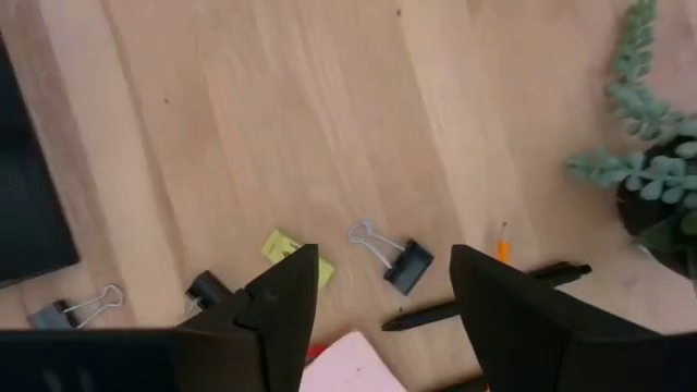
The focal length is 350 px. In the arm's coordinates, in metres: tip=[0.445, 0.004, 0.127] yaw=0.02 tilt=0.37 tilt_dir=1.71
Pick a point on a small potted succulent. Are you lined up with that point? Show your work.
Small potted succulent: pixel (651, 174)
Where the gripper would land: (375, 228)
Error right in the image ≈ 0.144 m
Error up in the image ≈ 0.032 m
Image right, in the arm's axes = (cos(yaw), sin(yaw)) = (cos(0.02), sin(0.02)) = (1.000, 0.020)
Image up, in the arm's axes = (-sin(yaw), cos(yaw)) = (-0.020, 1.000)
Move = error right × image right + error up × image up = 0.144 × (1.000, 0.020) + 0.032 × (-0.020, 1.000) = (0.143, 0.035) m
New position = tip + move = (0.445, 0.004) + (0.143, 0.035) = (0.588, 0.039) m
Distance to move = √(0.143² + 0.035²) = 0.147 m
Lined up (within 0.02 m)? 0.147 ≥ 0.02, so no
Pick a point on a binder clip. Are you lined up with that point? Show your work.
Binder clip: pixel (405, 271)
Where the gripper would land: (375, 228)
Error right in the image ≈ 0.019 m
Error up in the image ≈ -0.027 m
Image right, in the arm's axes = (cos(yaw), sin(yaw)) = (cos(0.02), sin(0.02)) = (1.000, 0.020)
Image up, in the arm's axes = (-sin(yaw), cos(yaw)) = (-0.020, 1.000)
Move = error right × image right + error up × image up = 0.019 × (1.000, 0.020) + (-0.027) × (-0.020, 1.000) = (0.020, -0.027) m
New position = tip + move = (0.445, 0.004) + (0.020, -0.027) = (0.465, -0.023) m
Distance to move = √(0.020² + (-0.027)²) = 0.034 m
Lined up (within 0.02 m)? 0.034 ≥ 0.02, so no
